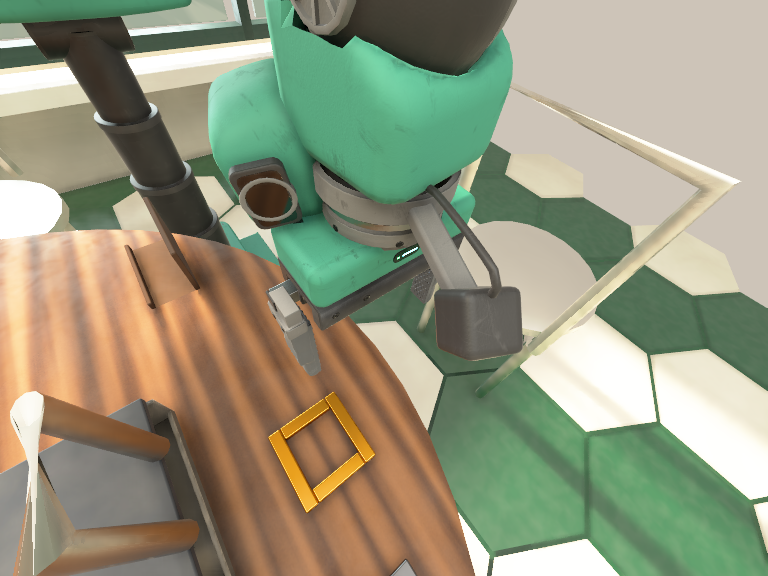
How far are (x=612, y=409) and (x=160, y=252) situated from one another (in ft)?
4.958

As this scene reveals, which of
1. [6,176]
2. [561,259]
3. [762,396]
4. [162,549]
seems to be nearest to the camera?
[162,549]

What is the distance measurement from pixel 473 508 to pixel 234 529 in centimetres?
88.7

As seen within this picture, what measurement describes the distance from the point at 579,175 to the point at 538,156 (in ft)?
1.045

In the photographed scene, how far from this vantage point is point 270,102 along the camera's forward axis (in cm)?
11.5

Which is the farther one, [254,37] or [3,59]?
[254,37]

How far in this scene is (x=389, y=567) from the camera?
0.971 ft

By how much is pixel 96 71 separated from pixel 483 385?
1.280m

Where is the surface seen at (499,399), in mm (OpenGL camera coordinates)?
(440, -425, -1150)

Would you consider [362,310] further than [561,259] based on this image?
Yes

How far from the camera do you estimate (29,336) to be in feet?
1.315

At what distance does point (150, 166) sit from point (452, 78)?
875mm

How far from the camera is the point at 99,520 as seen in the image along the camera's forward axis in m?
0.252

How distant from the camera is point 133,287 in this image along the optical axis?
1.503 feet

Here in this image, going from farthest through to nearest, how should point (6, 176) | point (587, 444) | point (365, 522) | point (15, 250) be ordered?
point (6, 176) → point (587, 444) → point (15, 250) → point (365, 522)

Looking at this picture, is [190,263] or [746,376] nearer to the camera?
[190,263]

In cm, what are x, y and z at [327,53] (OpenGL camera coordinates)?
(-1.6, 6.6, -8.5)

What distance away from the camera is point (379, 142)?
0.298 ft

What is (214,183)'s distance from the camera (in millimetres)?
1763

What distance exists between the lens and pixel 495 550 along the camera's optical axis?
885 millimetres

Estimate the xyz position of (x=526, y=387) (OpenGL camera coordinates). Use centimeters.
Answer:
(56.0, -39.1, -118.7)

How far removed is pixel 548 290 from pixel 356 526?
791mm

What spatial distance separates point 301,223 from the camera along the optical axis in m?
0.150
